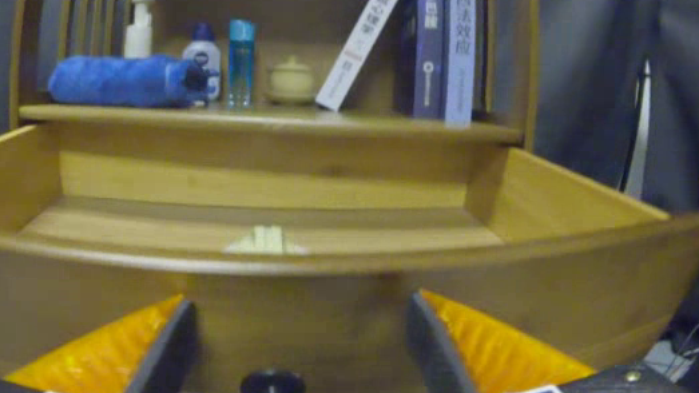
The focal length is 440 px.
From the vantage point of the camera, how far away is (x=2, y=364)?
5.91 inches

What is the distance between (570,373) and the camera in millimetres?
97

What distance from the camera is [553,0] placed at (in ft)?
2.642

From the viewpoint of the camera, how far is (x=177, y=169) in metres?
0.453

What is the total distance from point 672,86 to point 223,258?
124.1 centimetres

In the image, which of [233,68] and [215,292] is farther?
[233,68]

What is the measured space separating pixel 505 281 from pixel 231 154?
1.154 feet

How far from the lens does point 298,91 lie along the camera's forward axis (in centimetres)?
61.7

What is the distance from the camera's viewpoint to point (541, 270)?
18.4 centimetres

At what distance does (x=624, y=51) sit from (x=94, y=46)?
3.721 ft

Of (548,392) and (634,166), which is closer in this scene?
(548,392)

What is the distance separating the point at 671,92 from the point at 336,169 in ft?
3.368

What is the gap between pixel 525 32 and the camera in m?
0.405

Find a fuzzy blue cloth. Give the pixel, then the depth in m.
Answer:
(120, 80), 0.404 m

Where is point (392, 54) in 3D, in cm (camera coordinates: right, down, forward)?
(7.7, -27.4, 70.5)

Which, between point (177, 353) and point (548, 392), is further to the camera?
point (177, 353)

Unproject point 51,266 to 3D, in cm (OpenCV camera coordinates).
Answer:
(-11.2, 3.6, 13.8)

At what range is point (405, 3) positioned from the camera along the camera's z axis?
56.9 centimetres
